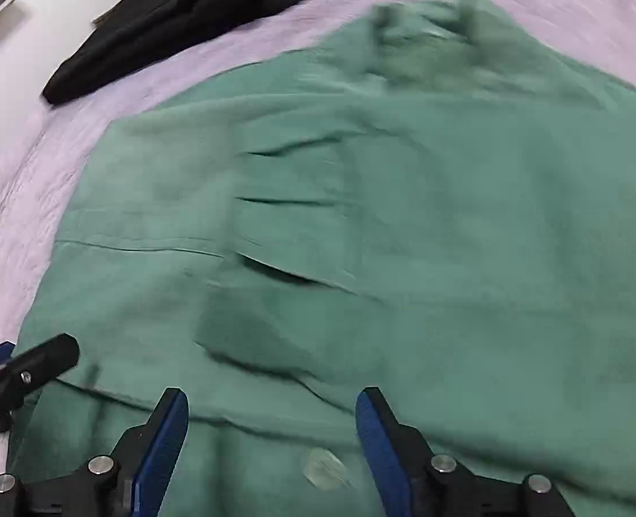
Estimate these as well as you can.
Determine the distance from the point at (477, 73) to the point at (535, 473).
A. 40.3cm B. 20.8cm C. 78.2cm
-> B
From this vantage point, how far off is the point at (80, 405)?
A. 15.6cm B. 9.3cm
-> A
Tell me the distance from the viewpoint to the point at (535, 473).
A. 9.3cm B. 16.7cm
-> A
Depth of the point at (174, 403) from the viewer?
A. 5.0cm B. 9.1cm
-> B
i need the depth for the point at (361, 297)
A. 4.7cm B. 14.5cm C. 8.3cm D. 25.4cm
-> B
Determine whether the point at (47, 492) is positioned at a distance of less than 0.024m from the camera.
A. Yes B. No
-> B
